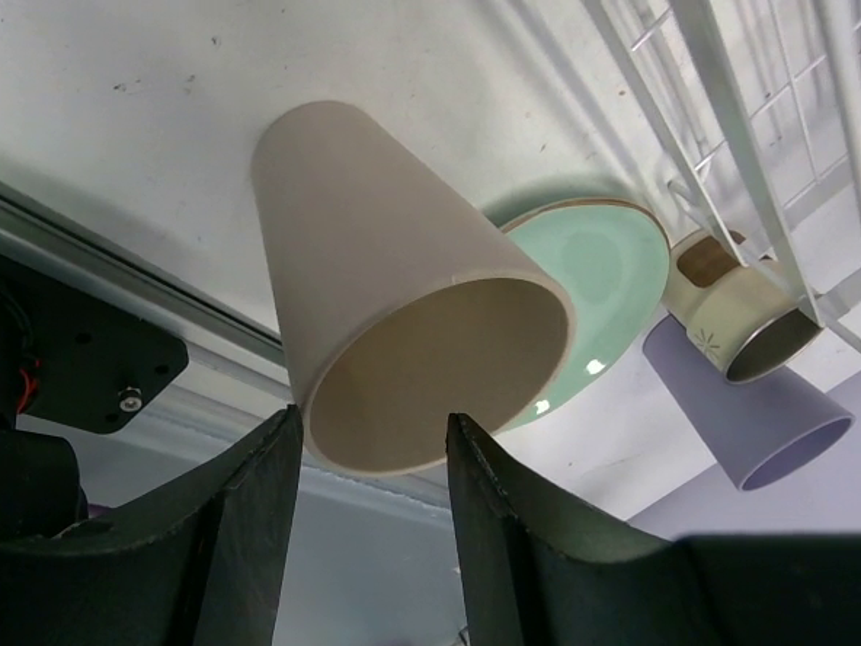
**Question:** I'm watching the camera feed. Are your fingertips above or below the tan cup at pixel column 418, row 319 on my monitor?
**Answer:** below

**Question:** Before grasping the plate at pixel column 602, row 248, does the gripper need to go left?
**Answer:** no

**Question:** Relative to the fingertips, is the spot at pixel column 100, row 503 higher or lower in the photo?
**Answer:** lower

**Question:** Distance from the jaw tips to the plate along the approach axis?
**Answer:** 180 millimetres

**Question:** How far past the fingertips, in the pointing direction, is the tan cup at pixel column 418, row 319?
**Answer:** 68 millimetres

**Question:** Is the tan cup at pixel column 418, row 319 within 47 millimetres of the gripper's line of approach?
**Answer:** yes

